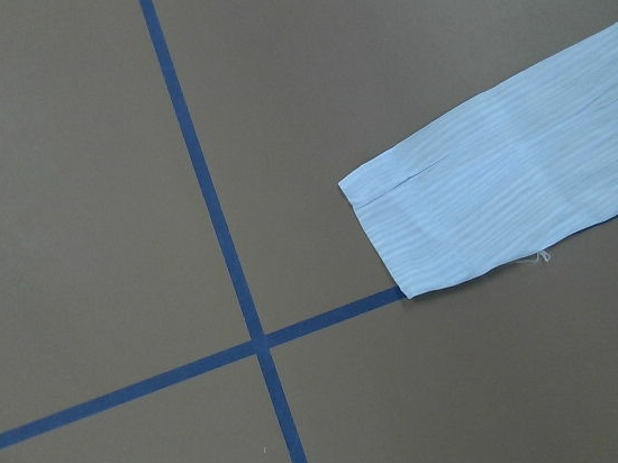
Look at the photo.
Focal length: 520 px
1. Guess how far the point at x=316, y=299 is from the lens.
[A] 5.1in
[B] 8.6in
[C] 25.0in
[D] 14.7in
D
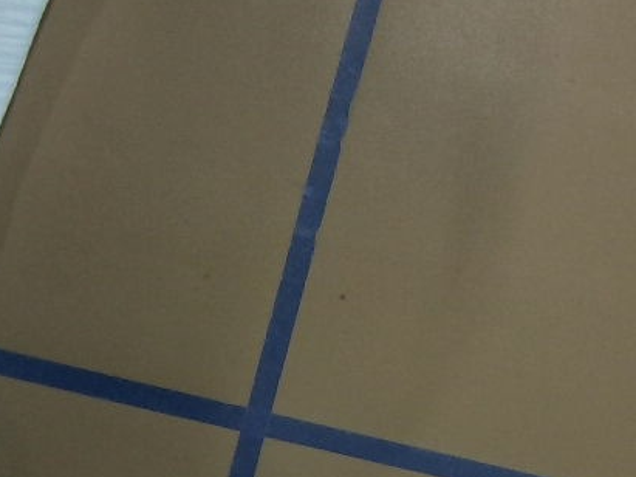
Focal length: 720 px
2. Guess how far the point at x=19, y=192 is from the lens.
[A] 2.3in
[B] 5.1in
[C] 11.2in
C
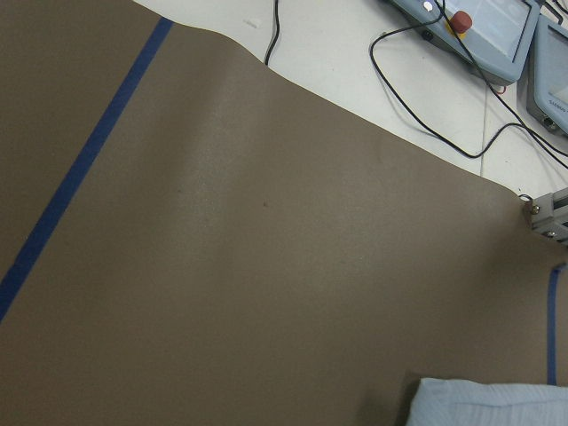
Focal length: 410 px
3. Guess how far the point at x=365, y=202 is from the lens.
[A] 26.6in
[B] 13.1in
B
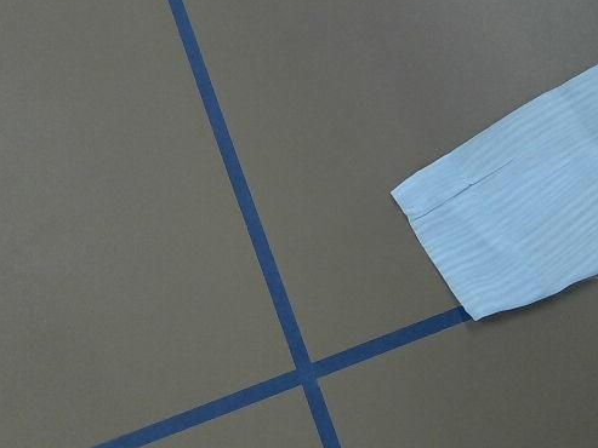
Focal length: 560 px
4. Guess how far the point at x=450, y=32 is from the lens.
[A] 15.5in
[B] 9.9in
A
